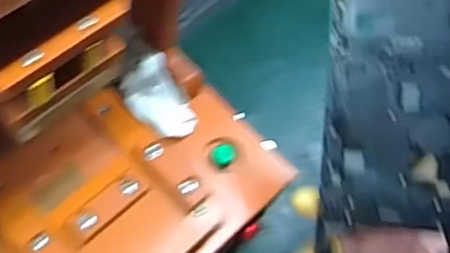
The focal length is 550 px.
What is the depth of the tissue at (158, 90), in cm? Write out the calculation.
Endpoints: (138, 58), (181, 138)
Actual size: about 7.0 cm
Size in the image = sqrt((181 - 138)^2 + (138 - 58)^2) = 91 px
Depth = focal length * actual size / size in the image = 550 * 7.0 / 91 = 42.3 cm
